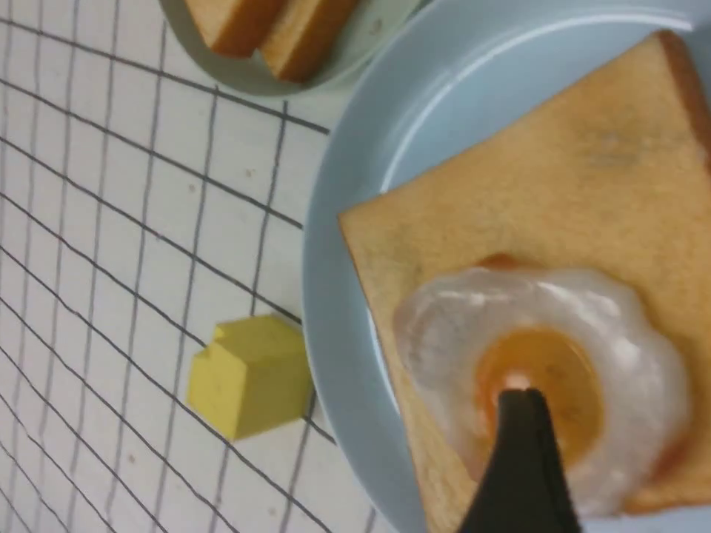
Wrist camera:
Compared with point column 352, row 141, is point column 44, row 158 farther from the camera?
Yes
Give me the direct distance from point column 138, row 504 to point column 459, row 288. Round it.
29 cm
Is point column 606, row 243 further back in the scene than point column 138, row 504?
No
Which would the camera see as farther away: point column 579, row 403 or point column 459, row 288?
Point column 459, row 288
